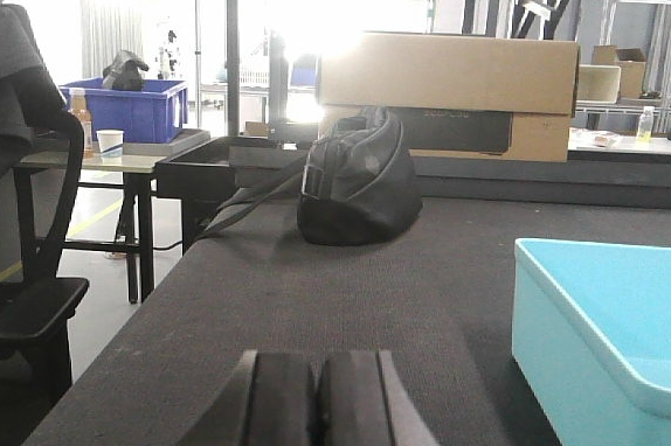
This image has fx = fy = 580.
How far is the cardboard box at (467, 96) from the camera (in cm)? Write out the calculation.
Actual size ≈ 46.2 cm
Endpoints: (318, 88), (573, 102)
Size in pixels = √((573 - 318)² + (102 - 88)²) = 255 px
Depth = focal length · actual size / size in pixels = 580 · 46.2 / 255 = 105.1 cm
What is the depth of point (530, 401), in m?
0.421
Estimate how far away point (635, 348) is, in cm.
48.7
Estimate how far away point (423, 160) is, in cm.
106.9
